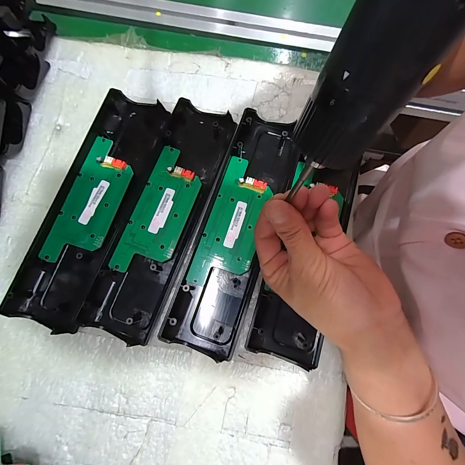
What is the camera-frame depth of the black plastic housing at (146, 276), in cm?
25.0
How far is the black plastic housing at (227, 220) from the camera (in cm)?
24.9
